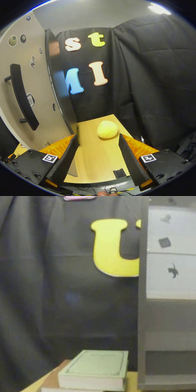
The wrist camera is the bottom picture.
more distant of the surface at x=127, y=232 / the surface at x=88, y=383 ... the surface at x=127, y=232
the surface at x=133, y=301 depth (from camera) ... 85.6 centimeters
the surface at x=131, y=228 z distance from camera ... 92.3 centimeters
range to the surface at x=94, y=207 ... 98.8 centimeters
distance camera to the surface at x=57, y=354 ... 91.5 centimeters
